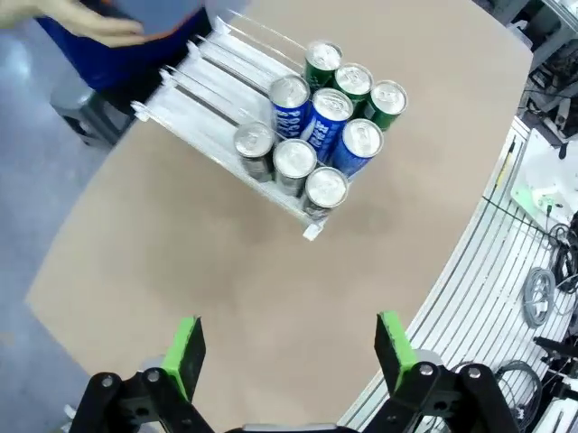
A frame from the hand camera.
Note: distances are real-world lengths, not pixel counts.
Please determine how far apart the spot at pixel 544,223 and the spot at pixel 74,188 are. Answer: 1.883 m
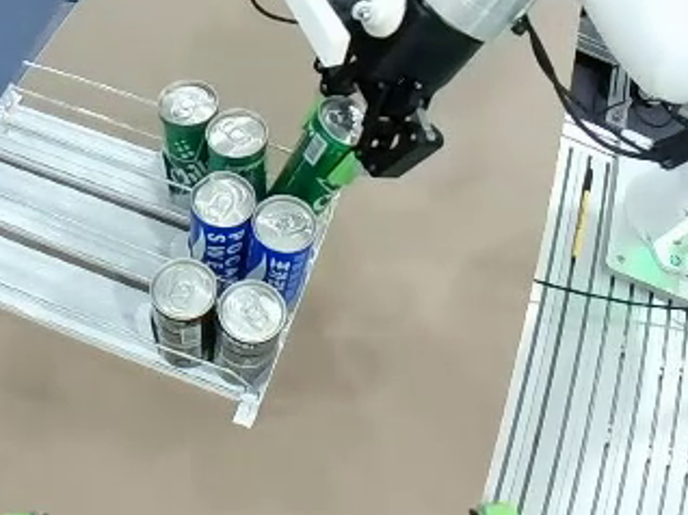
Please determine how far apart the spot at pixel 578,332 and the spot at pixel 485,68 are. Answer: 0.341 m
